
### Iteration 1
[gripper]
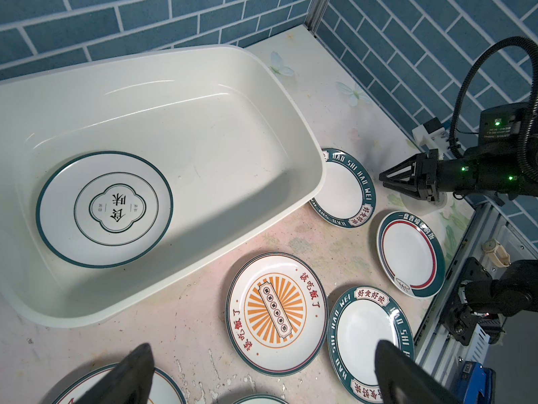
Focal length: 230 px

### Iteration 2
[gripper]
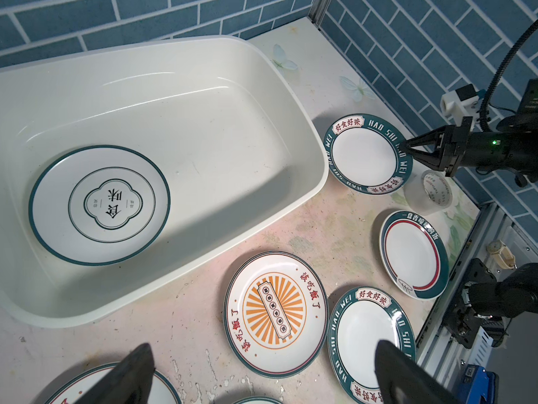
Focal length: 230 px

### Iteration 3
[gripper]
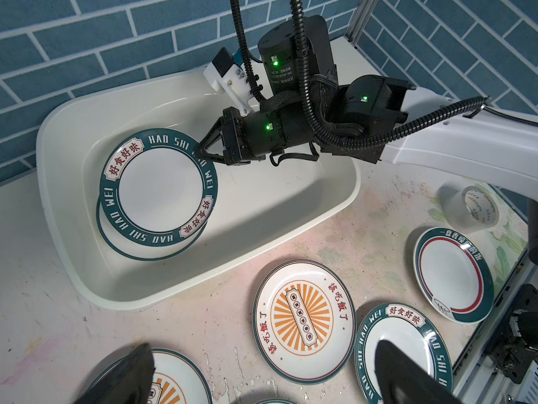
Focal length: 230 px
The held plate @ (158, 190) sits 37.2 centimetres from the gripper's fingertips.
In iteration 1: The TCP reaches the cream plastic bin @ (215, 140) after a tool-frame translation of 9.0 centimetres left, 2.0 centimetres up and 40.6 centimetres forward.
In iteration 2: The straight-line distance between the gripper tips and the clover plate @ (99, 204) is 35.7 centimetres.
